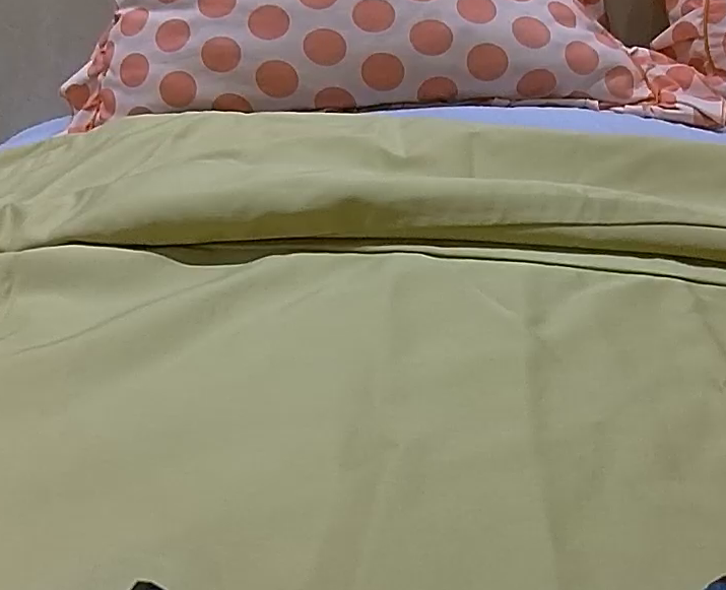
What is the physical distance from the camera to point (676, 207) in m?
0.22

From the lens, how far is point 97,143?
0.40 metres

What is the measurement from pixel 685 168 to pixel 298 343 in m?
0.22

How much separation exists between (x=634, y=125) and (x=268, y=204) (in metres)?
0.28

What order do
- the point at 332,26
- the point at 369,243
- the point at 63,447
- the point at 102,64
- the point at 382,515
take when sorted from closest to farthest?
the point at 382,515 < the point at 63,447 < the point at 369,243 < the point at 332,26 < the point at 102,64

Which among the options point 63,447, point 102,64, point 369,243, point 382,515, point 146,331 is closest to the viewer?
point 382,515

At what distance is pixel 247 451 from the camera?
0.480 feet

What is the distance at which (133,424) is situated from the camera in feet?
0.52

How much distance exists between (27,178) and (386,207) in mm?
285

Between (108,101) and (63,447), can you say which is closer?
(63,447)

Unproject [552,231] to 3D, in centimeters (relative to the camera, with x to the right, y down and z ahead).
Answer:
(6.8, -2.5, 22.0)

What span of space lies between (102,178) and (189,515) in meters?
0.26

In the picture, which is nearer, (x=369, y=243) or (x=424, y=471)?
(x=424, y=471)

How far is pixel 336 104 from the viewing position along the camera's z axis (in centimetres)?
42.8

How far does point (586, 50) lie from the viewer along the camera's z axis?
1.377 ft

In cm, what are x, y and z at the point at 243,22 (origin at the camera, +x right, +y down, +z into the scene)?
(-8.8, -19.7, 41.3)

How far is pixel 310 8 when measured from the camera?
41.2 centimetres

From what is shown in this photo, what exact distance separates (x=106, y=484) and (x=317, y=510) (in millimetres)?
55

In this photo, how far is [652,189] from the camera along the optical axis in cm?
27.2

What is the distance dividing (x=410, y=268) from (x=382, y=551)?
115 mm

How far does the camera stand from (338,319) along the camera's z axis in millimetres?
192

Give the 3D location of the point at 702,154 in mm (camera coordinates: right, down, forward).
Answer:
(173, -81, 289)
